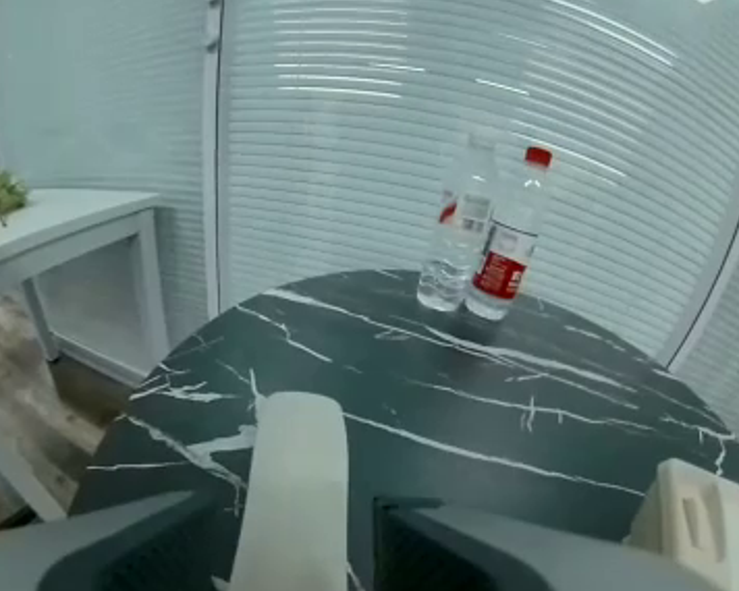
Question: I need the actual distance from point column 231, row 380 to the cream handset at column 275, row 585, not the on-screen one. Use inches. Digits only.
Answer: 6.1

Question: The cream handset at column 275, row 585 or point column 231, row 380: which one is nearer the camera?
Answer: cream handset at column 275, row 585

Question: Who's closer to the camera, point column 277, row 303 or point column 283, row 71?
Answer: point column 277, row 303

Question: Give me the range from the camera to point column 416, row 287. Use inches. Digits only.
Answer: 19.2

